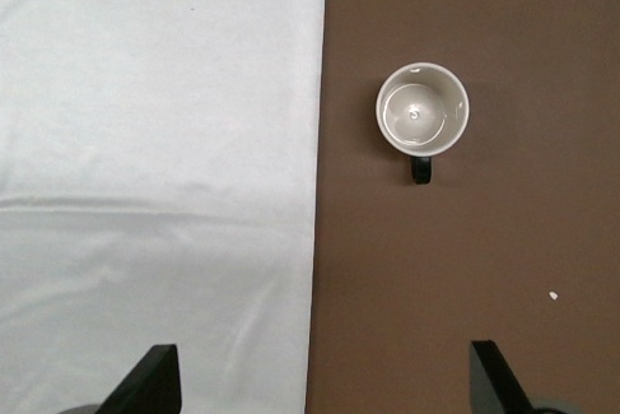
For alignment with the mug at pixel (423, 110), how should the TCP move sideways and vertically in the tool frame?
(A) 9.1 cm to the left and 8.1 cm down
(B) 9.1 cm to the left and 8.1 cm up
(C) 9.1 cm to the right and 8.1 cm up
(D) 9.1 cm to the right and 8.1 cm down
=> C
Compute the distance along the gripper's forward axis from the finger tips to the mug at pixel (423, 110).
(A) 92.4 cm
(B) 43.1 cm
(C) 63.1 cm
=> B
